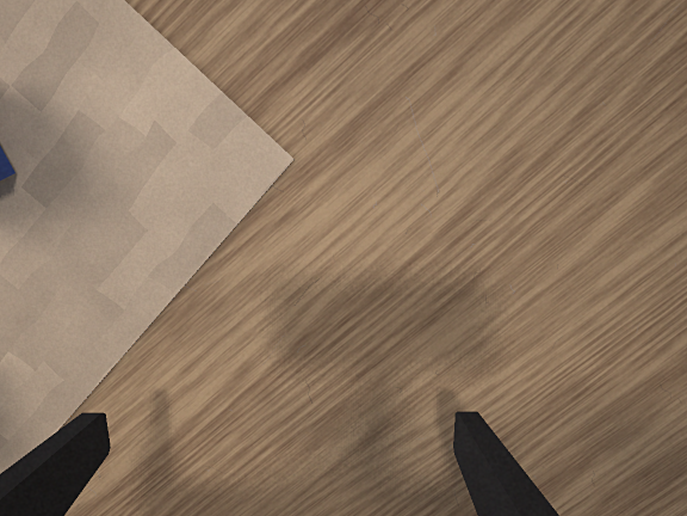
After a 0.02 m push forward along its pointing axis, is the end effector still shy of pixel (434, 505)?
yep
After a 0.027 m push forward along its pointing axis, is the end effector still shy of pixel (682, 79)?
yep
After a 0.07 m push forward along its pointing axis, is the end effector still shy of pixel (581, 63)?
nope
